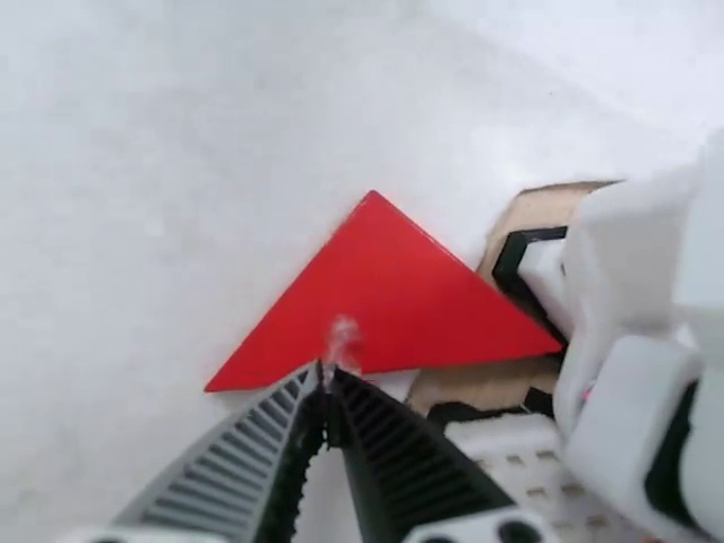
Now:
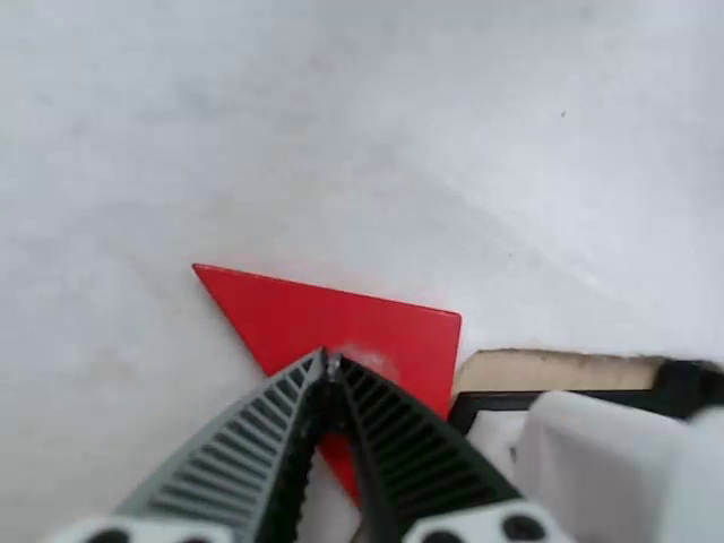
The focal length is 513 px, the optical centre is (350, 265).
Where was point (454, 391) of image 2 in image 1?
[507, 232]
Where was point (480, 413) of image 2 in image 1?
[529, 245]
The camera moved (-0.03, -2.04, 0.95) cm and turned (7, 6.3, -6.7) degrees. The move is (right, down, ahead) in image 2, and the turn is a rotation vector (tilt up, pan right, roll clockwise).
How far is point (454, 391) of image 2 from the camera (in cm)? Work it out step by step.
Same point in image 1: (507, 232)
Lens distortion: small
With the camera's turn undone = (507, 232) rotated by (-7, -6.3, 6.7) degrees = (446, 310)
Shift in y = 310 - 391 = -81 px
Pixels from centre = 310 - 265 = 45 px
Depth = (focal length × move down - pixels from centre × move ahead) / shift = (513 × (-2.04) - 45 × 0.95) / (-81) = (-1046.52 - 42.75) / (-81) = -1089.27 / (-81) = 13.4 cm
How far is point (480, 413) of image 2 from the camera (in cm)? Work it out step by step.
Same point in image 1: (529, 245)
Lens distortion: small
With the camera's turn undone = (529, 245) rotated by (-7, -6.3, 6.7) degrees = (466, 325)
Shift in y = 325 - 413 = -88 px
Pixels from centre = 325 - 265 = 60 px
Depth = (focal length × move down - pixels from centre × move ahead) / shift = (513 × (-2.04) - 60 × 0.95) / (-88) = (-1046.52 - 57) / (-88) = -1103.52 / (-88) = 12.5 cm
